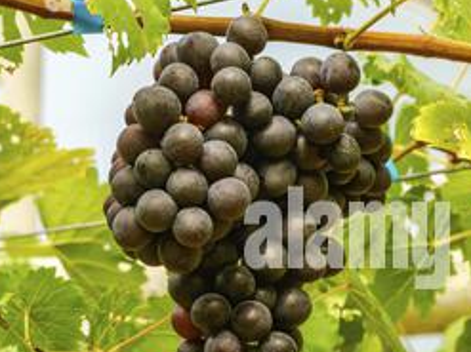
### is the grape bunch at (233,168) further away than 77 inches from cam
no

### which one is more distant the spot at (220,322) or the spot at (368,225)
the spot at (368,225)

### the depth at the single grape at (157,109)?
36.3 inches

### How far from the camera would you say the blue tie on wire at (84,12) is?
38.6 inches

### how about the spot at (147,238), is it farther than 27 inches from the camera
yes

